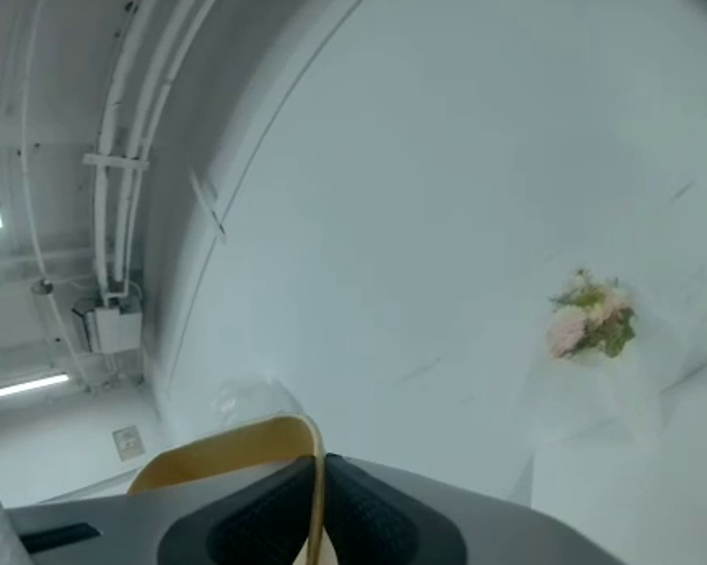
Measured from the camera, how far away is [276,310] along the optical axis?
0.980 m

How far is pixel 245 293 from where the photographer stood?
1.117 metres

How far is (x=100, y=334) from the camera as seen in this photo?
6.094 feet

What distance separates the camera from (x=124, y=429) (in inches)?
102.20

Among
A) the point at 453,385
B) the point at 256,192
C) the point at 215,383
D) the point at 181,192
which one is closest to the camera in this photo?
the point at 453,385

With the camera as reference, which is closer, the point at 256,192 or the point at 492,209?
the point at 492,209

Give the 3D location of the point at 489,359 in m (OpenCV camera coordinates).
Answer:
(0.325, 0.169, 0.528)

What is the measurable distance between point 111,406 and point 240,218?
454.6 centimetres

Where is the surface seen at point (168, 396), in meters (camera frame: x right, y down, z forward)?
(-2.374, 1.395, 2.380)

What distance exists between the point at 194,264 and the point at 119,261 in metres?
0.794

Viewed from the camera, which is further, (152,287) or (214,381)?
(152,287)

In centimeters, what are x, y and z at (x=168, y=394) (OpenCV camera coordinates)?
(-235.6, 136.3, 236.8)

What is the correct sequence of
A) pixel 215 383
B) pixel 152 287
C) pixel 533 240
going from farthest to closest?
pixel 152 287
pixel 215 383
pixel 533 240

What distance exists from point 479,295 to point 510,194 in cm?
23.8

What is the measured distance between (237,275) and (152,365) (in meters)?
3.082

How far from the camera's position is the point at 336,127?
0.789 metres

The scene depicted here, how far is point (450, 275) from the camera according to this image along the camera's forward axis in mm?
590

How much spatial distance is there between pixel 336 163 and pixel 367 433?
902mm

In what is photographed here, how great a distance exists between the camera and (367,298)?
0.728 metres

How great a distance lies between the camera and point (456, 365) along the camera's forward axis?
0.571 m

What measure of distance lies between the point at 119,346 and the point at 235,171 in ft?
9.305

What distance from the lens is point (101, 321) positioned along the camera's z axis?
1787mm

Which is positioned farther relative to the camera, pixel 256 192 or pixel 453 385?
pixel 256 192
